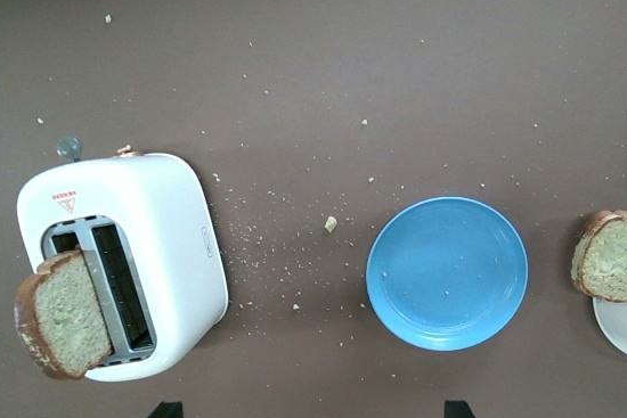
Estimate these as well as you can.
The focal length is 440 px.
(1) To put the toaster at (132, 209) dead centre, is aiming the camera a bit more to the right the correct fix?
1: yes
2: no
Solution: 2
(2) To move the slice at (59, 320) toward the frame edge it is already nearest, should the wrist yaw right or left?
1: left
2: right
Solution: 2
